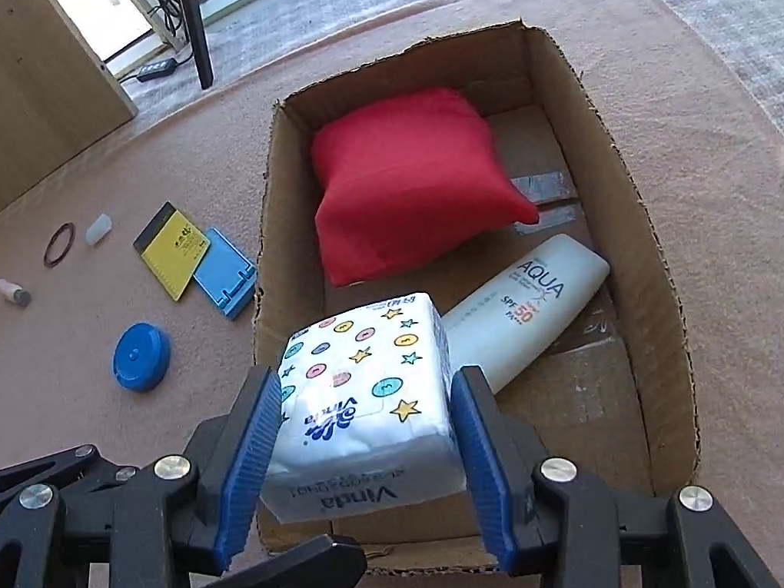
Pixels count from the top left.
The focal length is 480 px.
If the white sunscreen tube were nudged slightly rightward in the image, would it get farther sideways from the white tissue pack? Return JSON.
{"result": "yes"}
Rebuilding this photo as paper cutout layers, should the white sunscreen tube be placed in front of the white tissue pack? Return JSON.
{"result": "no"}
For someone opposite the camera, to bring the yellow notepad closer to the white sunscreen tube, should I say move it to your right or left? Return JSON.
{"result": "left"}
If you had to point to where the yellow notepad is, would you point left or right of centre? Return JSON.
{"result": "left"}
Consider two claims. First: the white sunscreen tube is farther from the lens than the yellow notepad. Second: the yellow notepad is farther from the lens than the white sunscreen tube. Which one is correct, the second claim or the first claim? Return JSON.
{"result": "the second claim"}
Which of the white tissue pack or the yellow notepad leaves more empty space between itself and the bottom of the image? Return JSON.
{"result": "the yellow notepad"}
